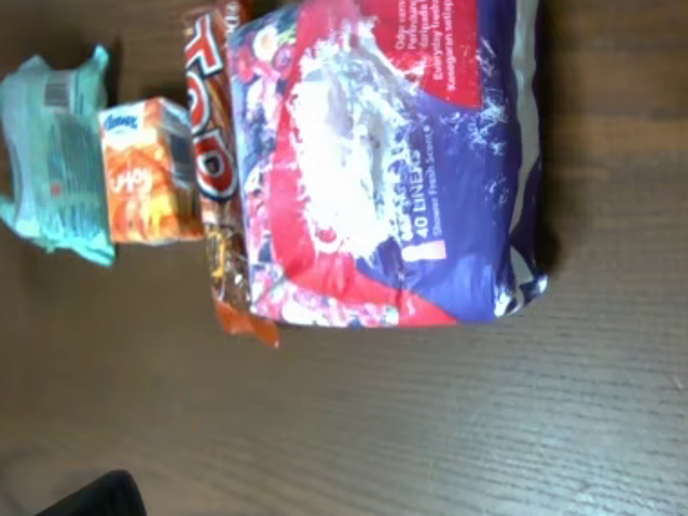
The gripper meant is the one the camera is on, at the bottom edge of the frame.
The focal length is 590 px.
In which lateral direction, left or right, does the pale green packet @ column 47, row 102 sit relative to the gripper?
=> left
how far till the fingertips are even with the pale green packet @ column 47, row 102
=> 27.0cm
